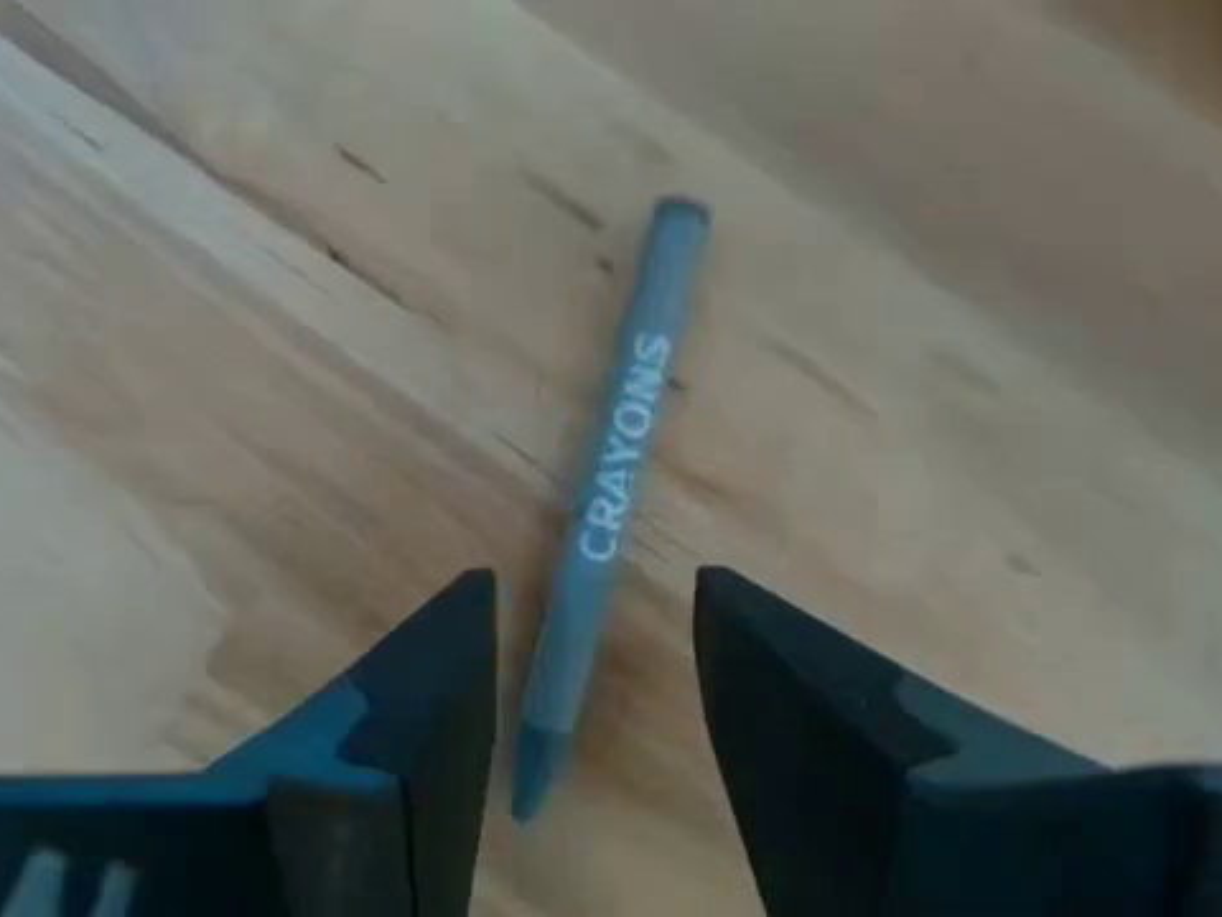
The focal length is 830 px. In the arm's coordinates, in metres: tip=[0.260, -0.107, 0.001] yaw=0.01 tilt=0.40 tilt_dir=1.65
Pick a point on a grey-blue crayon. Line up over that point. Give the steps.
Grey-blue crayon: at (619, 434)
Where the gripper would land: (603, 593)
Offset right in the image ≈ 0.003 m
Offset up in the image ≈ 0.022 m
Image right, in the arm's axes = (cos(yaw), sin(yaw)) = (cos(0.01), sin(0.01)) = (1.000, 0.010)
Image up, in the arm's axes = (-sin(yaw), cos(yaw)) = (-0.010, 1.000)
Move = offset right · image right + offset up · image up = 0.003 · (1.000, 0.010) + 0.022 · (-0.010, 1.000) = (0.003, 0.022) m
Target = tip + move = (0.260, -0.107) + (0.003, 0.022) = (0.263, -0.085) m
Length of the move = √(0.003² + 0.022²) = 0.022 m
Lined up before moving (within 0.02 m)? 0.022 ≥ 0.02, so no
